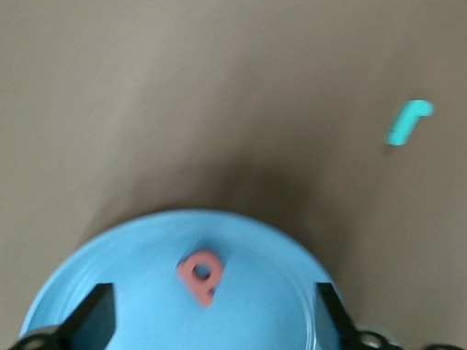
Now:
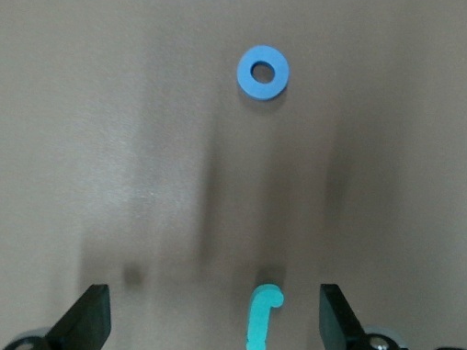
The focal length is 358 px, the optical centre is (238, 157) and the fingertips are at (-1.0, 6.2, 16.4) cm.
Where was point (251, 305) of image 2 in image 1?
[401, 111]
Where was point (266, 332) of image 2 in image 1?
[408, 131]
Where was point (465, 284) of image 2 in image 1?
out of view
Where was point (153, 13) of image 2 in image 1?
out of view
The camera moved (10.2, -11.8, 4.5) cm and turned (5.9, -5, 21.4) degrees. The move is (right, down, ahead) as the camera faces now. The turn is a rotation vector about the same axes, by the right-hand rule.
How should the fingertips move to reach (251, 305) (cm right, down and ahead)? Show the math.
Same point in image 1: (401, 111)
Lens distortion: small
Without the rotation = (401, 111) rotated by (-5.9, 5, -21.4) degrees = (414, 83)
Disparity in y = 83 − 305 = -222 px
Pixels from centre = 83 − 157 = -74 px
Depth = (focal length × move down − pixels from centre × move ahead) ÷ disparity = (358 × (-11.8) − (-74) × 4.5) ÷ (-222) = (-4224.4 − (-333)) ÷ (-222) = -3891.4 ÷ (-222) = 17.5 cm
Right of the camera = (x − centre x) × depth ÷ focal length = (251 − 238) × 17.5 ÷ 358 = 0.6 cm
Down from the camera = (y − centre y) × depth ÷ focal length = (305 − 157) × 17.5 ÷ 358 = 7.2 cm
Offset = (right, down, depth) − fingertips = (0.6, 7.2, 17.5) − (-1.0, 6.2, 16.4) = (1.6, 1.0, 1.1) cm
If I closed now, would that point be between the fingertips? maybe
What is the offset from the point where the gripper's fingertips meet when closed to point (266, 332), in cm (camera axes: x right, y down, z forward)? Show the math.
Same point in image 1: (408, 131)
Lens distortion: small
Without the rotation = (408, 131) rotated by (-5.9, 5, -21.4) degrees = (430, 99)
Disparity in y = 99 − 332 = -233 px
Pixels from centre = 99 − 157 = -58 px
Depth = (focal length × move down − pixels from centre × move ahead) ÷ disparity = (358 × (-11.8) − (-58) × 4.5) ÷ (-233) = (-4224.4 − (-261)) ÷ (-233) = -3963.4 ÷ (-233) = 17.0 cm
Right of the camera = (x − centre x) × depth ÷ focal length = (266 − 238) × 17.0 ÷ 358 = 1.3 cm
Down from the camera = (y − centre y) × depth ÷ focal length = (332 − 157) × 17.0 ÷ 358 = 8.3 cm
Offset = (right, down, depth) − fingertips = (1.3, 8.3, 17.0) − (-1.0, 6.2, 16.4) = (2.3, 2.1, 0.6) cm
If I closed now, would that point be between the fingertips? no
